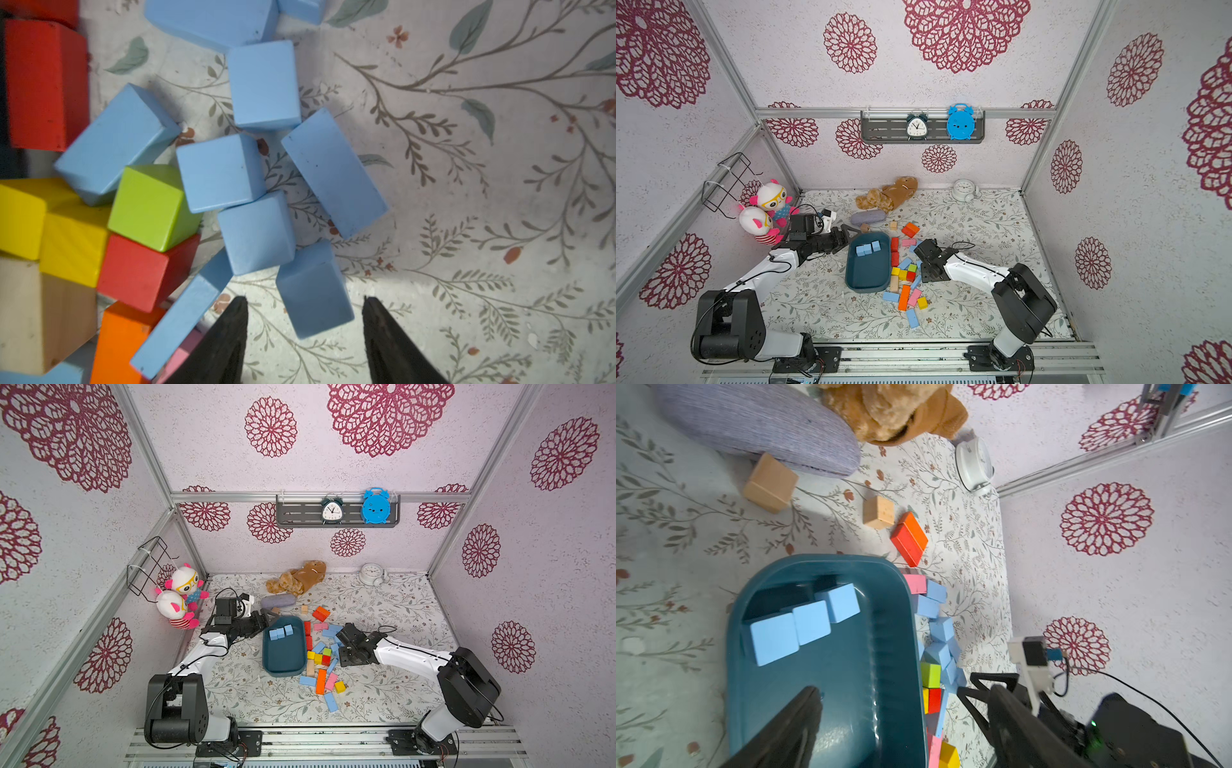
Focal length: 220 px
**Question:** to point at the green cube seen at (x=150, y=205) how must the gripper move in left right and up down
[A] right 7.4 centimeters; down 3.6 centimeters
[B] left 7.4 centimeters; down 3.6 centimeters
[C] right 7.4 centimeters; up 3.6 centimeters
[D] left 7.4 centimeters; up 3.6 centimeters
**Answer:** [D] left 7.4 centimeters; up 3.6 centimeters

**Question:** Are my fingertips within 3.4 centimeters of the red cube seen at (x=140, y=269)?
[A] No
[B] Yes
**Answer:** [A] No

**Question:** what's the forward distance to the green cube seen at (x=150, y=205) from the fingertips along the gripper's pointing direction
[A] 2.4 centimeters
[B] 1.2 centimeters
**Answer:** [A] 2.4 centimeters

